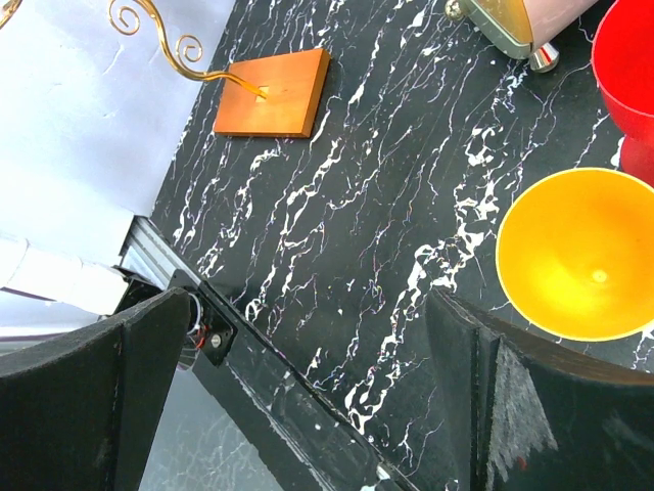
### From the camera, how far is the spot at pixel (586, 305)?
0.317 metres

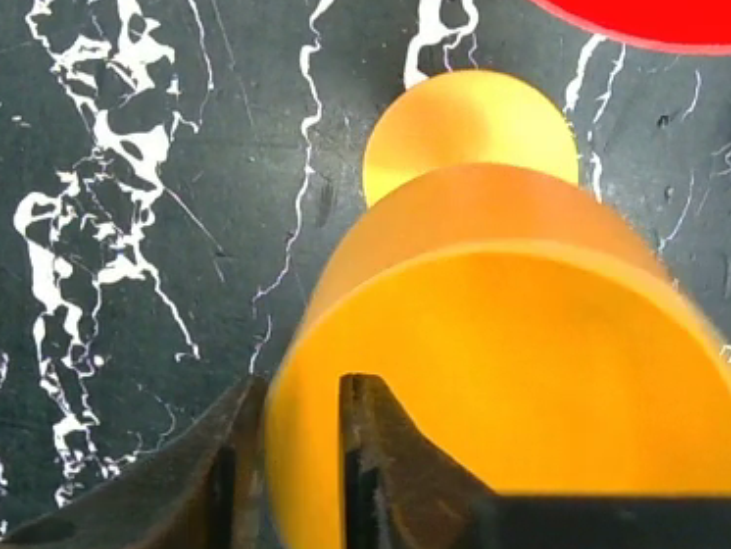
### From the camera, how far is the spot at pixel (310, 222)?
0.286 metres

